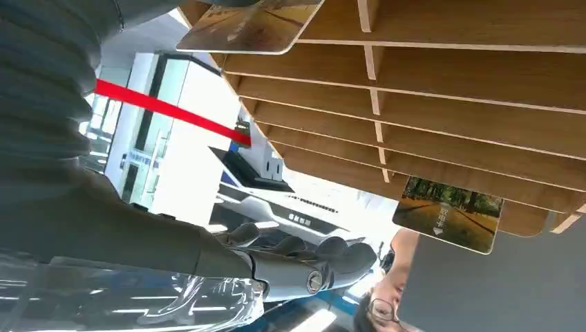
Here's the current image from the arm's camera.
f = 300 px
depth from camera for the spot at pixel (302, 23)
Roughly is fine. Tell me briefly. The spot at pixel (302, 23) sits about 10 cm away.
Depth to the spot at pixel (243, 28), please. Roughly is fine. Tell me briefly. 11 cm from the camera.
